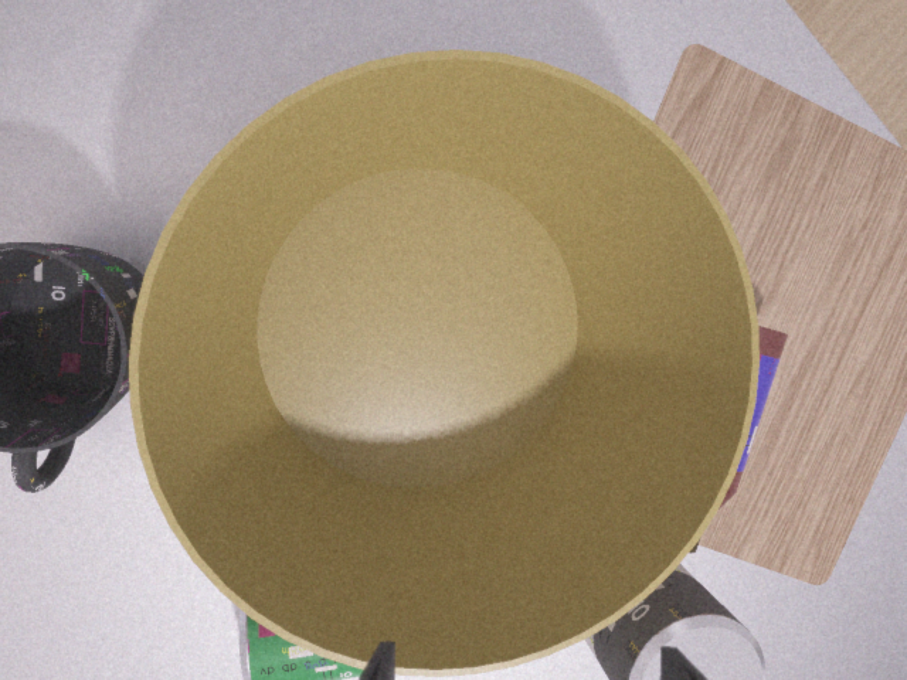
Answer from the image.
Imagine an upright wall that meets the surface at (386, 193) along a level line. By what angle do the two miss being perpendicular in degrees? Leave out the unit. 0
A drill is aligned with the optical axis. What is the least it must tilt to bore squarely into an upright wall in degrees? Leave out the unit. 77
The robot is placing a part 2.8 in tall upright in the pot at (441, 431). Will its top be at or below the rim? yep
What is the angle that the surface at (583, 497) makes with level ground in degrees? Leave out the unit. 76
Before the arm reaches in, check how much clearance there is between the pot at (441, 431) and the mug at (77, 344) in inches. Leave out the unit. 0.6
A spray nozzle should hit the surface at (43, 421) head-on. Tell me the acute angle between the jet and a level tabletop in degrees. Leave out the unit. 3
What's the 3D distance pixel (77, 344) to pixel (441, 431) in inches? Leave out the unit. 8.0
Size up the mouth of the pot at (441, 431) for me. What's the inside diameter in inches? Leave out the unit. 9.5
